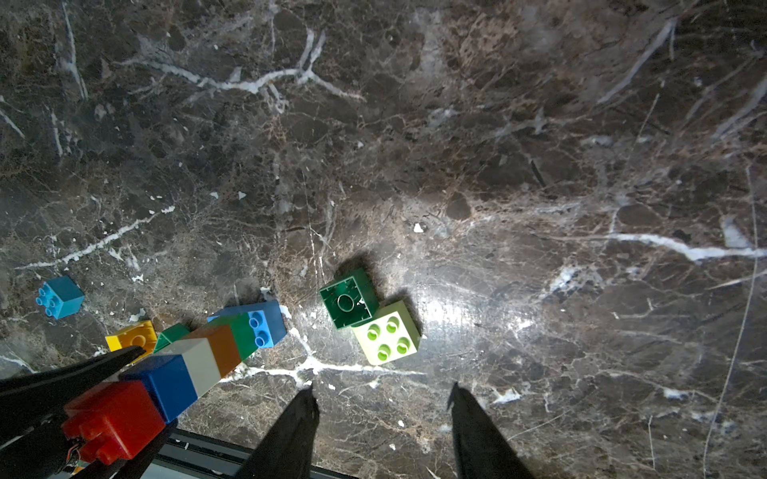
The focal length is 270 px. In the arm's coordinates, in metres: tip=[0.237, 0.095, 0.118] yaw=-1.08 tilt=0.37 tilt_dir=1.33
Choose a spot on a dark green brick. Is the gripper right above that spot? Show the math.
Dark green brick: pixel (348, 302)
Spot straight below the gripper: (423, 286)
Error right in the image ≈ -0.053 m
Error up in the image ≈ -0.012 m
Image right, in the arm's axes = (cos(yaw), sin(yaw)) = (cos(-1.08), sin(-1.08)) = (0.471, -0.882)
Image up, in the arm's axes = (-sin(yaw), cos(yaw)) = (0.882, 0.471)
Move = error right * image right + error up * image up = -0.053 * (0.471, -0.882) + (-0.012) * (0.882, 0.471) = (-0.036, 0.041) m
Target = tip + move = (0.237, 0.095) + (-0.036, 0.041) = (0.201, 0.136) m
Distance to move = sqrt((-0.036)^2 + 0.041^2) = 0.055 m
Lined up (within 0.02 m)? 0.055 >= 0.02, so no
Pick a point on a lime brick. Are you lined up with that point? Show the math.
Lime brick: pixel (388, 334)
Spot straight below the gripper: (423, 286)
Error right in the image ≈ -0.021 m
Error up in the image ≈ -0.029 m
Image right, in the arm's axes = (cos(yaw), sin(yaw)) = (cos(-1.08), sin(-1.08)) = (0.471, -0.882)
Image up, in the arm's axes = (-sin(yaw), cos(yaw)) = (0.882, 0.471)
Move = error right * image right + error up * image up = -0.021 * (0.471, -0.882) + (-0.029) * (0.882, 0.471) = (-0.035, 0.005) m
Target = tip + move = (0.237, 0.095) + (-0.035, 0.005) = (0.202, 0.100) m
Distance to move = sqrt((-0.035)^2 + 0.005^2) = 0.035 m
Lined up (within 0.02 m)? 0.035 >= 0.02, so no
